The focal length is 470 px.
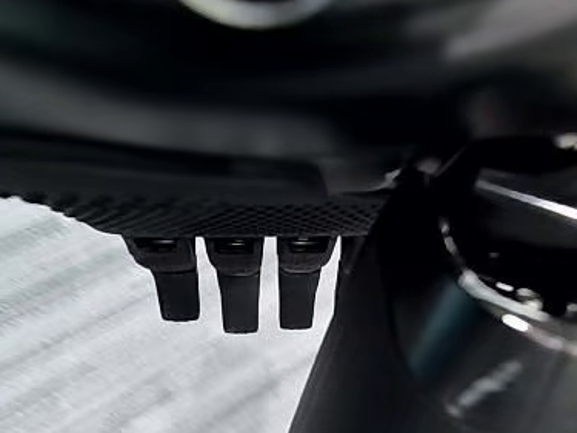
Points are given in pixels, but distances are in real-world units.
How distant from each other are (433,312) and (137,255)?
0.288 ft

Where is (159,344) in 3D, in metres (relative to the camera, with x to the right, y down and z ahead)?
(-0.162, 0.159, 0.567)

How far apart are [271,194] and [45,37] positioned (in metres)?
0.034

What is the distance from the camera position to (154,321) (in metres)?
0.575

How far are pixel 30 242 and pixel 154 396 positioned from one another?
0.242 meters

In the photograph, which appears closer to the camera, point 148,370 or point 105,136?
point 105,136

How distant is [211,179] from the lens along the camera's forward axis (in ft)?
0.217

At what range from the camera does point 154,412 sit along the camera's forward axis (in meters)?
0.540

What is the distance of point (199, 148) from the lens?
0.204ft

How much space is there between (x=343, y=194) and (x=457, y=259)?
0.023m

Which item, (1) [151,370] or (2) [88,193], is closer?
(2) [88,193]

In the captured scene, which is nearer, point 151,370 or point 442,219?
point 442,219

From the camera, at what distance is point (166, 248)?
12.2 centimetres

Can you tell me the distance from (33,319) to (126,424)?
16.7 cm

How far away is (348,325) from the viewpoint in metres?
0.068

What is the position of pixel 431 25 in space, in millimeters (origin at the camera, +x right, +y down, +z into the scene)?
(15, -20, 52)

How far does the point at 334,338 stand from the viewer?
71 millimetres

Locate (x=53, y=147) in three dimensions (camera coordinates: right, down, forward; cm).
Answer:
(-3.0, -0.8, 6.1)

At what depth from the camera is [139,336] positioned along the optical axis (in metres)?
0.564

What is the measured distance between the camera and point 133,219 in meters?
0.086

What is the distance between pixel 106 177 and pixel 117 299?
552mm
